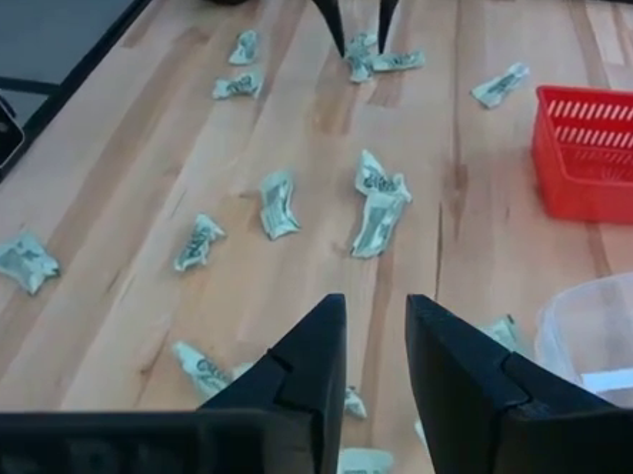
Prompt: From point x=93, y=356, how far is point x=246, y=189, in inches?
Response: 6.6 in

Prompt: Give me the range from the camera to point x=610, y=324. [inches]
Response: 12.2 in

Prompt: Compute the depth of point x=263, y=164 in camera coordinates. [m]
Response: 0.408 m

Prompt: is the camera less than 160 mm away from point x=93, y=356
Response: no

